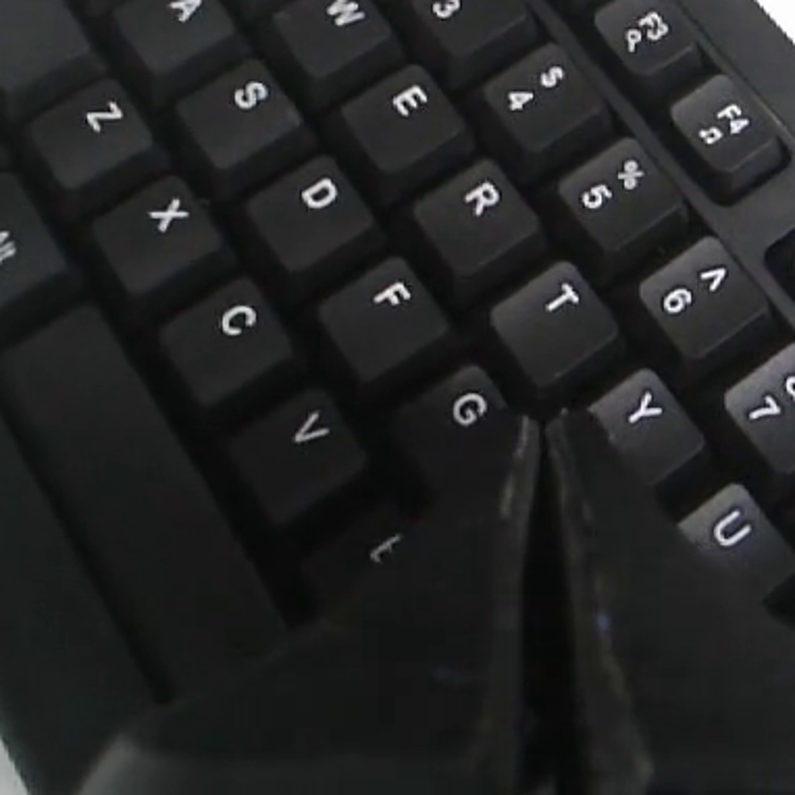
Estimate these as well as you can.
- How far should you strafe to line up with the keyboard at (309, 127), in millimetres?
- Left 33 mm.
- How far is the keyboard beyond where the jaws currently end, along the gripper axis, in millimetres?
- 48 mm.
- how much up/down does the arm need to go, in the tool frame, to face the keyboard straight on
(Unit: millimetres)
- Up 38 mm.
